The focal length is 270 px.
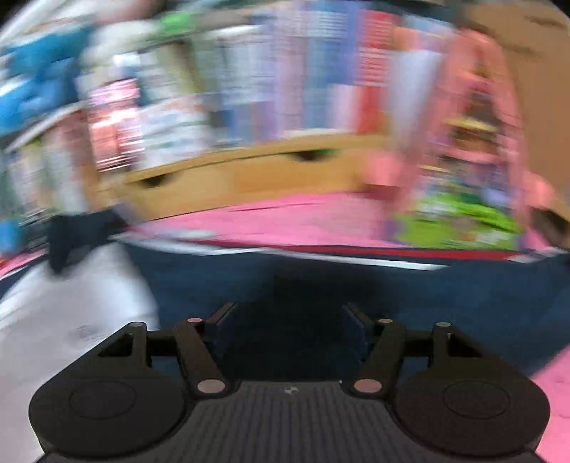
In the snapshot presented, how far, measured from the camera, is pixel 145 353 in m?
0.07

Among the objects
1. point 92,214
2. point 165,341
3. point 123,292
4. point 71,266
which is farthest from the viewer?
point 92,214

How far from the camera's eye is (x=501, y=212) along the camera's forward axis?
0.22 m

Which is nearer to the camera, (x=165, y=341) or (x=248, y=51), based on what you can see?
(x=165, y=341)

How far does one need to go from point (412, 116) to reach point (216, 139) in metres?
0.28

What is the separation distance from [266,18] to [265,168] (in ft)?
0.75

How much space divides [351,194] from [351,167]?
44 mm

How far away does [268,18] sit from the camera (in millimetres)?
271

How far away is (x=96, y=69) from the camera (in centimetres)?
28.9

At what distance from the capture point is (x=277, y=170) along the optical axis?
368 millimetres

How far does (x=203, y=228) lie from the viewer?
31.2 centimetres

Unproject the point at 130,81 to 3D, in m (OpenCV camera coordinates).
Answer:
(-0.257, -0.266, 0.313)

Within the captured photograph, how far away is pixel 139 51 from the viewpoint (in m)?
0.30

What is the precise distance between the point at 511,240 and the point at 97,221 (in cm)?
51.2

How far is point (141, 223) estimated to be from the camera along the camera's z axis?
31.8 cm

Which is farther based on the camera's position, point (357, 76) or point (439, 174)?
point (357, 76)

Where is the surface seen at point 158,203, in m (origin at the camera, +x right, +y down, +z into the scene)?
(-0.198, -0.064, 0.363)

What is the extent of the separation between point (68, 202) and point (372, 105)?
1.883 feet

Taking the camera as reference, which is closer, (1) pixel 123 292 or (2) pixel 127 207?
(1) pixel 123 292

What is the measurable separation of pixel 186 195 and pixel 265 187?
118mm

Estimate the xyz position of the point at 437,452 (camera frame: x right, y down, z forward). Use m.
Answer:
(0.027, 0.038, 0.032)

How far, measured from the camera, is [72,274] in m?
0.25

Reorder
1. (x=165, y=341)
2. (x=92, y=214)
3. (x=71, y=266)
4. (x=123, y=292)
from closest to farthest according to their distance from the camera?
(x=165, y=341)
(x=123, y=292)
(x=71, y=266)
(x=92, y=214)
